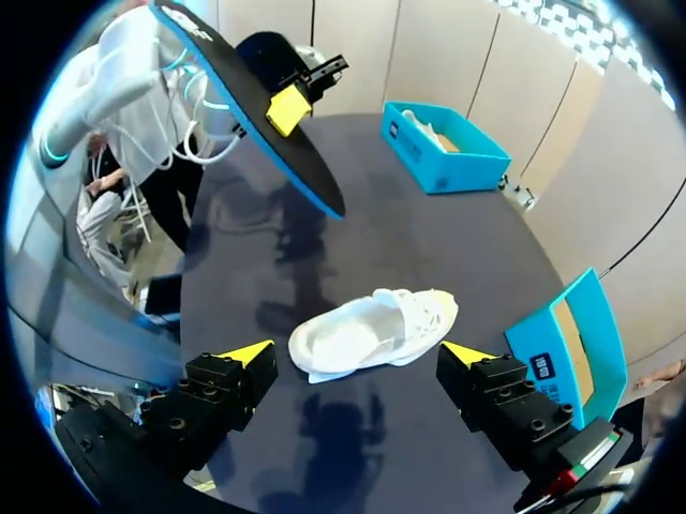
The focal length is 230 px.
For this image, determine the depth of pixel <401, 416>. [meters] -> It's about 0.308 meters away.
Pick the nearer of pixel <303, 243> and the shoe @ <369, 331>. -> Closer: the shoe @ <369, 331>
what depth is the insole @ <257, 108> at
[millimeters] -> It's roughly 100 millimeters from the lens.
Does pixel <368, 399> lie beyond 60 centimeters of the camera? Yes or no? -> No.
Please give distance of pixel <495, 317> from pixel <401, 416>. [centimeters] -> The distance is about 28.3 centimeters.
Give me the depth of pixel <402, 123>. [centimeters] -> It's 58.9 centimeters away.
